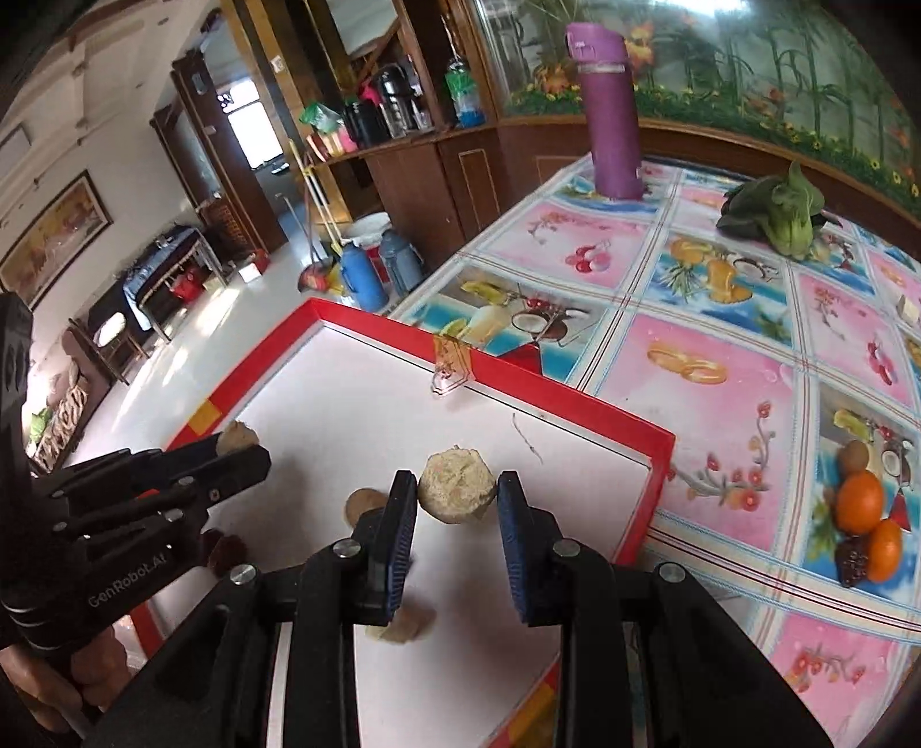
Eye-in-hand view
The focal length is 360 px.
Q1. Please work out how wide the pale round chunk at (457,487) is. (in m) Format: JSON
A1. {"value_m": 0.025}

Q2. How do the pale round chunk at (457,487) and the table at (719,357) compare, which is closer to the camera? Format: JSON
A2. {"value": "pale round chunk"}

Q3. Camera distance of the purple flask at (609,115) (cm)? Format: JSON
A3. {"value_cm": 27.5}

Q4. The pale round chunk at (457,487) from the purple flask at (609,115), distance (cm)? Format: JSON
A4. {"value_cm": 40.5}

